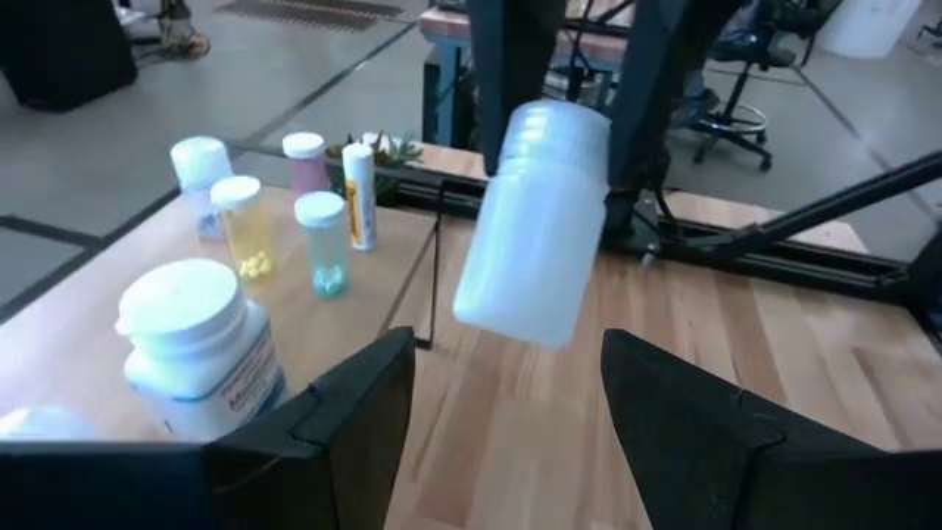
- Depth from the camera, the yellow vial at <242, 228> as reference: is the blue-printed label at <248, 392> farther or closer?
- closer
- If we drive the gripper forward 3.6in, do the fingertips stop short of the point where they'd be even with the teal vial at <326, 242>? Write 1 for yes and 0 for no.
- 1
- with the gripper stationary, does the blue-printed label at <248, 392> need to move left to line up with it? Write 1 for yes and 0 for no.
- 0
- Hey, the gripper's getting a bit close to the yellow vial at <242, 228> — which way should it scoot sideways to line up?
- left
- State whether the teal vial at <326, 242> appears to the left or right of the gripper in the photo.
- left
